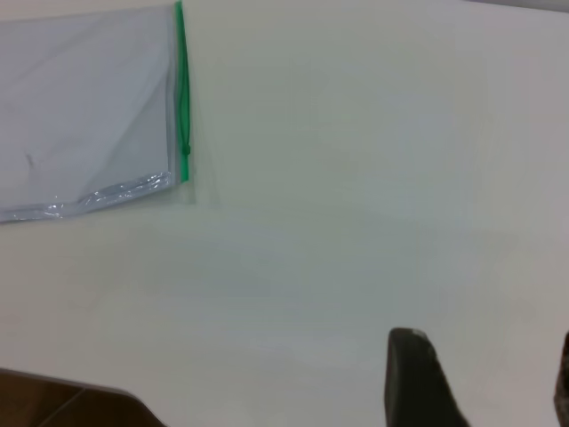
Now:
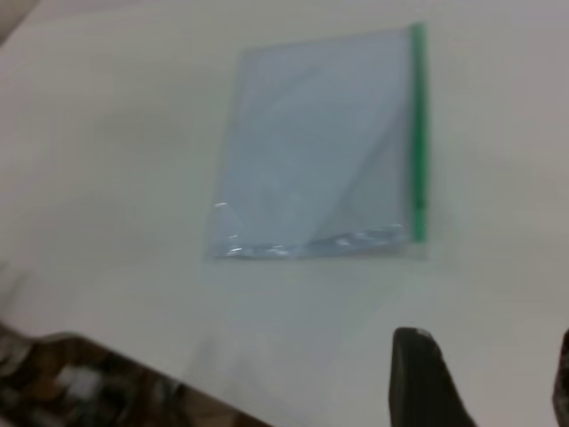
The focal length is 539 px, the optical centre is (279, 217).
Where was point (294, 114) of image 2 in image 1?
[57, 78]
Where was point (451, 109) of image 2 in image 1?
[207, 74]
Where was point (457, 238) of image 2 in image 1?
[219, 179]
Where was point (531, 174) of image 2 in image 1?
[275, 124]
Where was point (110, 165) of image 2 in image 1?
out of view
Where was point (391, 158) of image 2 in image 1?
[157, 115]
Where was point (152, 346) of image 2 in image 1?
out of view
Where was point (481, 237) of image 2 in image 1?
[239, 176]
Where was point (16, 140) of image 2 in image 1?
out of view
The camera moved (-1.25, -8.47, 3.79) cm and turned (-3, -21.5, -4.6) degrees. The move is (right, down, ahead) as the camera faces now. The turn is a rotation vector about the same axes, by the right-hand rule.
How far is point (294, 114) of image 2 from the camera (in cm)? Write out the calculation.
Match in image 1: (57, 78)
Lens distortion: small
With the camera's turn undone = (57, 78) rotated by (3, 21.5, 4.6) degrees = (281, 50)
Disparity in y = 50 − 114 = -64 px
Pixels from centre = 50 − 217 = -167 px
Depth = (focal length × move down − pixels from centre × move ahead) / disparity = (539 × (-8.47) − (-167) × 3.79) / (-64) = (-4565.33 − (-632.93)) / (-64) = -3932.4 / (-64) = 61.4 cm
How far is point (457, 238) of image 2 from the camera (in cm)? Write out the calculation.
Match in image 1: (219, 179)
Lens distortion: small
With the camera's turn undone = (219, 179) rotated by (3, 21.5, 4.6) degrees = (430, 152)
Disparity in y = 152 − 238 = -86 px
Pixels from centre = 152 − 217 = -65 px
Depth = (focal length × move down − pixels from centre × move ahead) / disparity = (539 × (-8.47) − (-65) × 3.79) / (-86) = (-4565.33 − (-246.35)) / (-86) = -4318.98 / (-86) = 50.2 cm
